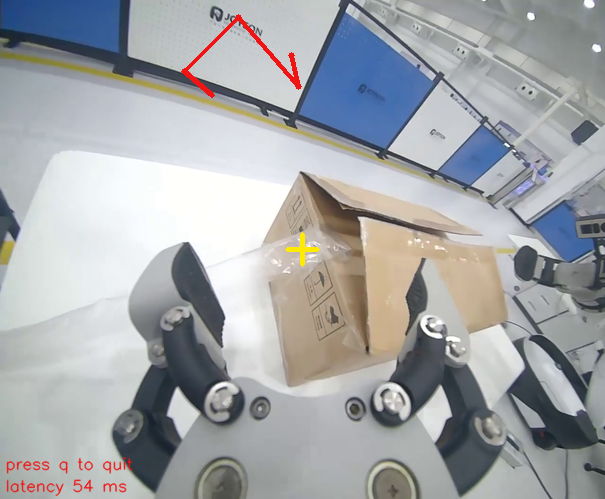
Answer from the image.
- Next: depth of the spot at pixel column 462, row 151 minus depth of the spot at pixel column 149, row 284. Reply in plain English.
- Just about 3.51 m.
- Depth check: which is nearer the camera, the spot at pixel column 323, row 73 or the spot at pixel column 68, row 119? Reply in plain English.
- The spot at pixel column 68, row 119 is nearer the lens.
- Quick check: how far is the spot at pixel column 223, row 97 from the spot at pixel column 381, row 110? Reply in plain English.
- Just about 1.74 m.
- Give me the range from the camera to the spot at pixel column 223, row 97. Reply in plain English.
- Somewhere near 2.08 m.
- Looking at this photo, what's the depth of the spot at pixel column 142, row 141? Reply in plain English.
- Approximately 1.30 m.
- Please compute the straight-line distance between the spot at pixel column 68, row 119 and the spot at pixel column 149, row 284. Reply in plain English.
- Estimated: 1.81 m.
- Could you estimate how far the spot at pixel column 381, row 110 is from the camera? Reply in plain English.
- The depth is 2.59 m.
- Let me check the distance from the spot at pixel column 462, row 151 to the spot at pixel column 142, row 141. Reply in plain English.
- Approximately 4.30 m.
